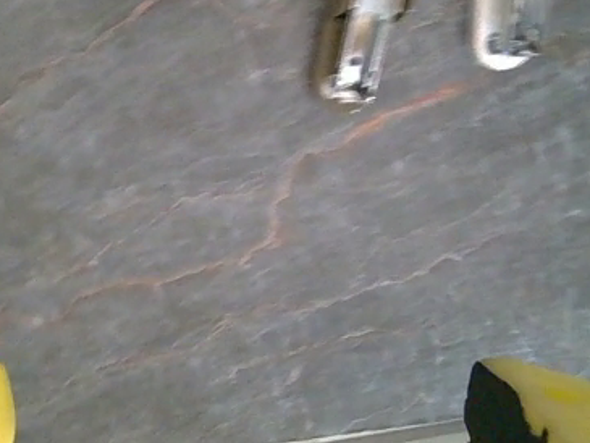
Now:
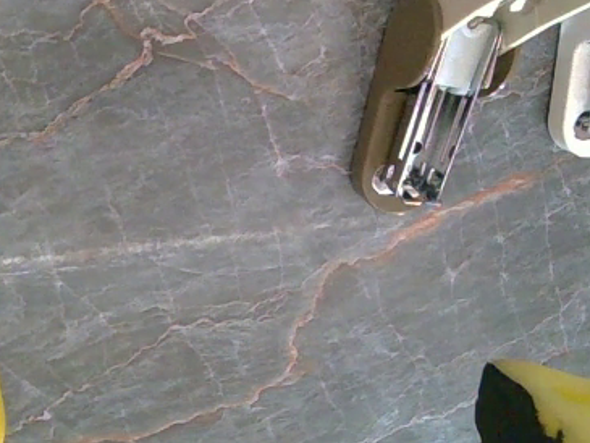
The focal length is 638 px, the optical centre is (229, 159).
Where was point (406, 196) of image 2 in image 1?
[347, 98]
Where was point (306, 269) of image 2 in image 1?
[280, 157]
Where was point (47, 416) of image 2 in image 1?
[95, 262]
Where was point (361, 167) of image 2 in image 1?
[316, 77]
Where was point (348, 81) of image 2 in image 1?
[304, 12]
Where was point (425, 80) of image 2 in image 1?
[351, 8]
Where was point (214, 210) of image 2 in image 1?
[208, 111]
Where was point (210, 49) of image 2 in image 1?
out of view
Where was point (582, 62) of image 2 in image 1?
out of view
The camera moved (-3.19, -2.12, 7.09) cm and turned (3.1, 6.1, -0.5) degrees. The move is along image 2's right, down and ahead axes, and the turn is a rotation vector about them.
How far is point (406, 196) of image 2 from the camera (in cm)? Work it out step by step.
In image 1: (347, 98)
Lens distortion: small
Without the rotation = (347, 98) rotated by (-3.1, -6.1, 0.5) degrees = (278, 134)
Shift in x = 278 - 406 = -128 px
Pixels from centre = 278 - 229 = 49 px
Depth = (focal length * move right - pixels from centre * move ahead) / shift = (638 * (-3.19) - 49 * 7.09) / (-128) = (-2035.22 - 347.41) / (-128) = -2382.63 / (-128) = 18.6 cm
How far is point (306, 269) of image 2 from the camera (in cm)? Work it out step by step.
In image 1: (280, 157)
Lens distortion: small
Without the rotation = (280, 157) rotated by (-3.1, -6.1, 0.5) degrees = (212, 192)
Shift in x = 212 - 306 = -94 px
Pixels from centre = 212 - 229 = -17 px
Depth = (focal length * move right - pixels from centre * move ahead) / shift = (638 * (-3.19) - (-17) * 7.09) / (-94) = (-2035.22 - (-120.53)) / (-94) = -1914.69 / (-94) = 20.4 cm
